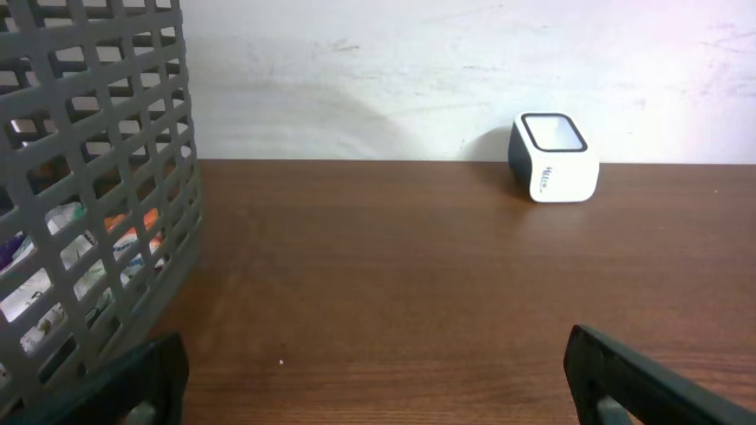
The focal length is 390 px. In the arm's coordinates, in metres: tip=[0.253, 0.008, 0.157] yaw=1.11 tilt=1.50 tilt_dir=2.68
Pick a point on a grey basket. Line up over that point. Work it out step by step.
Grey basket: pixel (111, 125)
Spot straight below the gripper: below the picture
Error right in the picture ≈ -0.137 m
Error up in the picture ≈ 0.125 m
Picture right, in the arm's axes = (cos(yaw), sin(yaw)) = (cos(1.11), sin(1.11)) = (0.445, 0.896)
Picture up, in the arm's axes = (-sin(yaw), cos(yaw)) = (-0.896, 0.445)
Move = error right * picture right + error up * picture up = -0.137 * (0.445, 0.896) + 0.125 * (-0.896, 0.445) = (-0.173, -0.067) m
New position = tip + move = (0.253, 0.008) + (-0.173, -0.067) = (0.080, -0.059) m
Length of the move = sqrt((-0.173)^2 + (-0.067)^2) = 0.186 m
Already lined up (within 0.02 m)? 0.186 >= 0.02, so no
